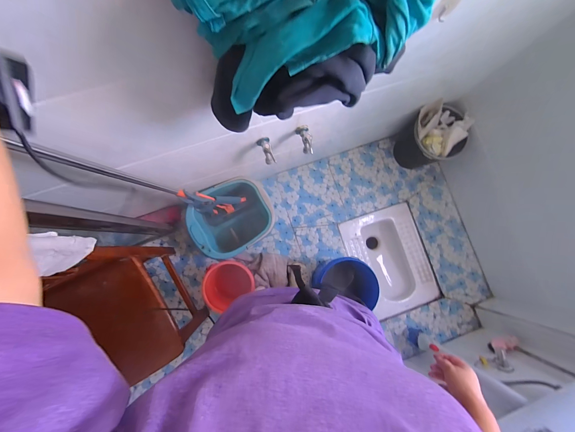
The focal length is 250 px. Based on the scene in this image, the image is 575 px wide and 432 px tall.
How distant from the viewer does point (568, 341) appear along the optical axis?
4.259 feet

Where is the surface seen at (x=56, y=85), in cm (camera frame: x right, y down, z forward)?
(-35.5, -20.0, 38.5)

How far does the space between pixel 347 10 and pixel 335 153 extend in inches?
45.72

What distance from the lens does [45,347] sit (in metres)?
0.16

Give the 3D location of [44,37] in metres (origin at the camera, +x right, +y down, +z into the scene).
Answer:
(-0.305, -0.224, 0.314)

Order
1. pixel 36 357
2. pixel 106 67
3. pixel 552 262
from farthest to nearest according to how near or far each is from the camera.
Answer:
1. pixel 552 262
2. pixel 106 67
3. pixel 36 357

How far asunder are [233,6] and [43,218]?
1079 millimetres

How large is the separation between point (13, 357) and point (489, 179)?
64.42 inches

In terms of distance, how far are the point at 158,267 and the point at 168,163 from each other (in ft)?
2.23

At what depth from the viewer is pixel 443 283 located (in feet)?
4.41

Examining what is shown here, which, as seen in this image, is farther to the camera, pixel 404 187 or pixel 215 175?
pixel 404 187

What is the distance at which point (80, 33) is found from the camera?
33.3cm

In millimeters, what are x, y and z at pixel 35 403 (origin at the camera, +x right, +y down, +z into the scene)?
(-140, 104, 139)

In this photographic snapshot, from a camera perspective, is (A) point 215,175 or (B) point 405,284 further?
(B) point 405,284

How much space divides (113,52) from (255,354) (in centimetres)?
47.5

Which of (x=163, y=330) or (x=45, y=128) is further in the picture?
(x=163, y=330)

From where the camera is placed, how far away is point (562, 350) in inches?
53.01

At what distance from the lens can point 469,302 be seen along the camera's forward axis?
4.298 feet

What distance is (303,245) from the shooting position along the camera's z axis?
4.340 ft

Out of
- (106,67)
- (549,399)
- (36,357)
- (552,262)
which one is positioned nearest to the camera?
(36,357)

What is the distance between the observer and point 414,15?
10.52 inches

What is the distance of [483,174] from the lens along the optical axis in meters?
1.23

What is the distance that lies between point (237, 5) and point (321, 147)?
3.581 ft
